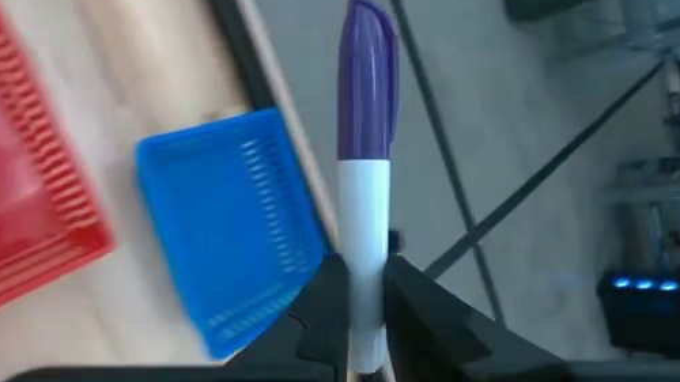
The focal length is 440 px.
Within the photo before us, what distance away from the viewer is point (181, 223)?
1.084 feet

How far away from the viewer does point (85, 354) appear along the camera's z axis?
28.2 cm

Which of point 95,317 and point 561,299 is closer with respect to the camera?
point 95,317

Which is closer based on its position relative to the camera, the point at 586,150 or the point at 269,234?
the point at 269,234

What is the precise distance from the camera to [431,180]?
1.882 metres

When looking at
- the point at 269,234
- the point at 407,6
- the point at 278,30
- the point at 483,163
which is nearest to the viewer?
the point at 269,234

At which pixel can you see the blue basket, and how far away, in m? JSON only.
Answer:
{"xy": [233, 227], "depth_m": 0.358}

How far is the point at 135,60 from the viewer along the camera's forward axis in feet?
1.036

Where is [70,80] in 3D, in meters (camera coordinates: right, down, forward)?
(-0.182, -0.074, 0.289)

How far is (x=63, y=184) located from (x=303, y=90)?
1.291m

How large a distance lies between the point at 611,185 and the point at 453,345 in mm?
3532

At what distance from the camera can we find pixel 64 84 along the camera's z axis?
0.940 feet

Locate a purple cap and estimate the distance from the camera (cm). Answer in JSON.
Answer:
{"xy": [365, 152], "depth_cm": 9.7}

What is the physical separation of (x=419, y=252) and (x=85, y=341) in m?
1.588

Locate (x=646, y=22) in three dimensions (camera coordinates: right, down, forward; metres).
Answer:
(1.840, -1.014, 2.716)

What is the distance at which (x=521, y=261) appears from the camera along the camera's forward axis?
228.9cm

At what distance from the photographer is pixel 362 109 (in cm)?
9.7

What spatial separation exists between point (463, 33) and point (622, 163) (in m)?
1.850

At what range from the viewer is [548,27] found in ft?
8.982
